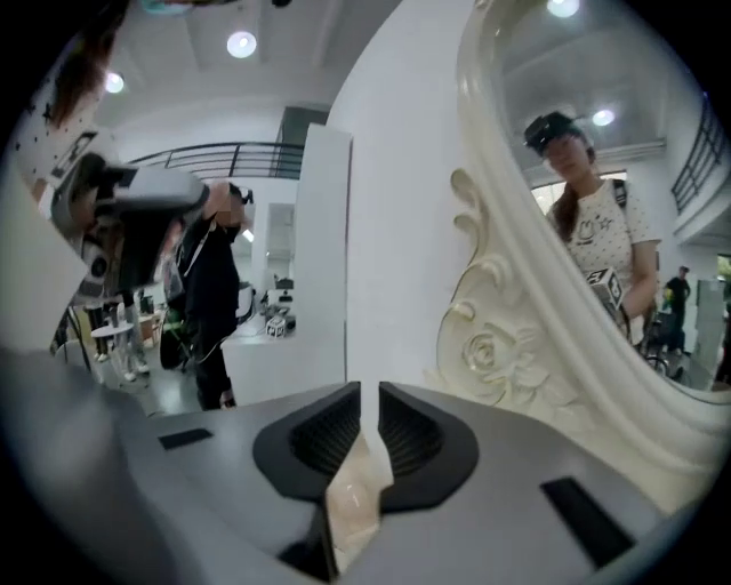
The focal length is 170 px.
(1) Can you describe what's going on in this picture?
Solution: A wide-angle view over a gripper's black jaws shows a bright white room with an ornate mirror reflecting a person in a patterned white T-shirt, while someone in dark clothes stands in the background.
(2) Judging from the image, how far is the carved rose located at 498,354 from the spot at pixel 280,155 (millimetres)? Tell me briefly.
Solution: About 4017 millimetres.
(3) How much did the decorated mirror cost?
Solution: Can't tell from the photo.
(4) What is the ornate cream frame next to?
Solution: The ornate cream frame is next to a plain white wall panel.
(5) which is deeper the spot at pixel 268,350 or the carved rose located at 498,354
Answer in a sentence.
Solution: The farther one is the spot at pixel 268,350.
